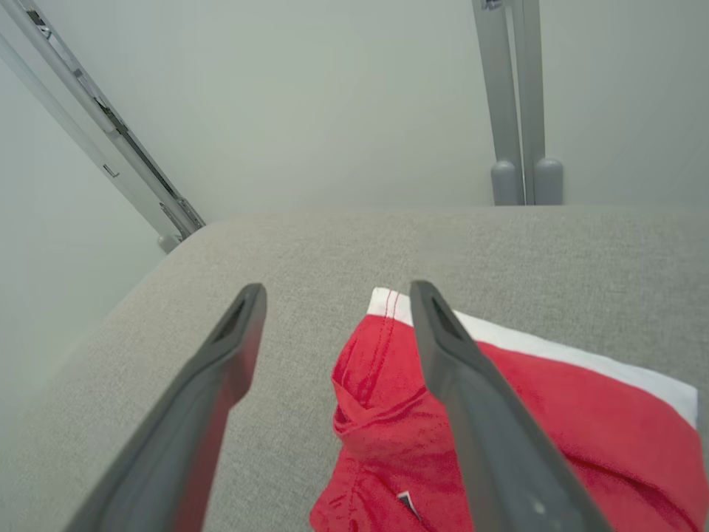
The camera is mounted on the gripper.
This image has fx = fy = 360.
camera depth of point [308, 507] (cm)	22
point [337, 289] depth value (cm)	34
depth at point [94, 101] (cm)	94
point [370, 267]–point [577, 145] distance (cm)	42
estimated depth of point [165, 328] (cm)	41
